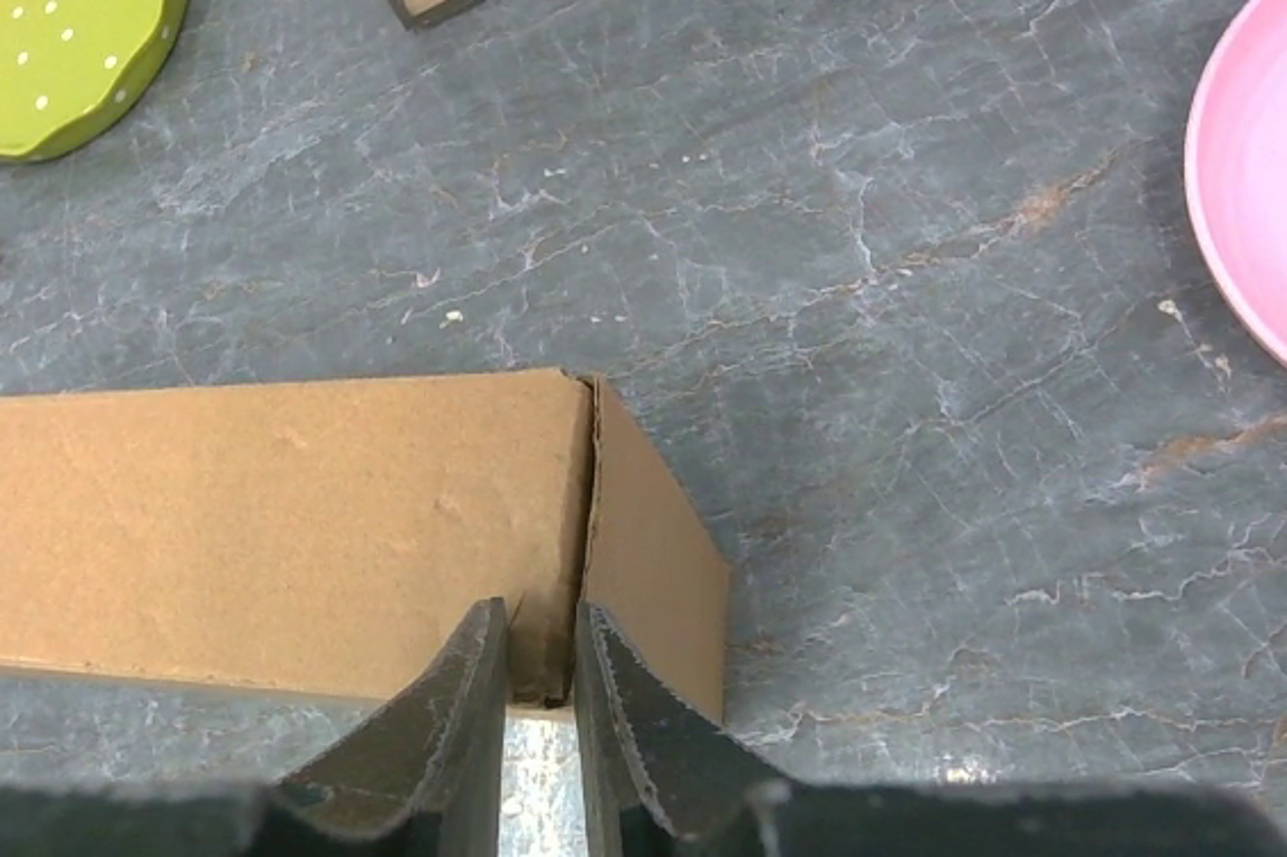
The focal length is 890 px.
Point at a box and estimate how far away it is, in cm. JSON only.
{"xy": [292, 536], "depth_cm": 16.8}
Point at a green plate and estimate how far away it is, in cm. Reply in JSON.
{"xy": [35, 46], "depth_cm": 50.7}
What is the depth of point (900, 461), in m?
0.314
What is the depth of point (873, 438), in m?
0.319
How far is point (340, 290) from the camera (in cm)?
40.9
